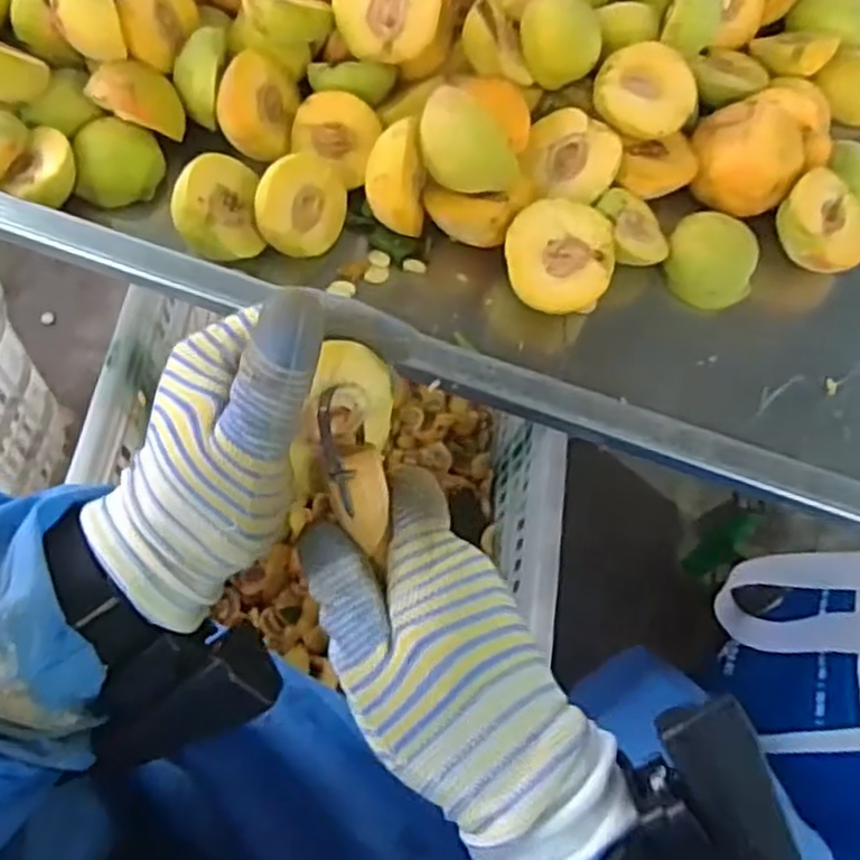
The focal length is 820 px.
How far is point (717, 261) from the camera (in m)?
0.51
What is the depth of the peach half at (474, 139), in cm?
48.3
